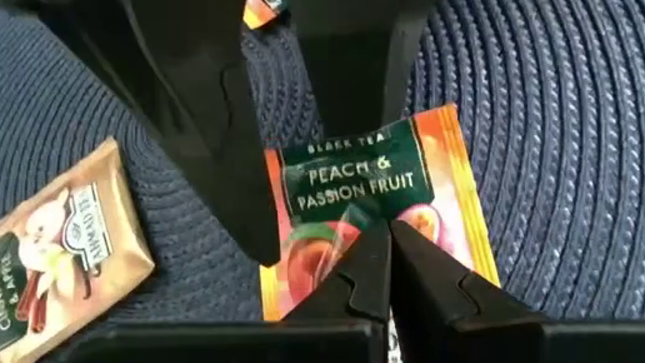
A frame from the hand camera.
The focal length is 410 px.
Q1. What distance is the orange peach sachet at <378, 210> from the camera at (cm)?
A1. 11.8 centimetres

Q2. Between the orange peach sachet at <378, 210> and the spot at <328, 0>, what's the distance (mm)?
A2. 67 millimetres

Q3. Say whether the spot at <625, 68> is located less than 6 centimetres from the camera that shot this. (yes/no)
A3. No

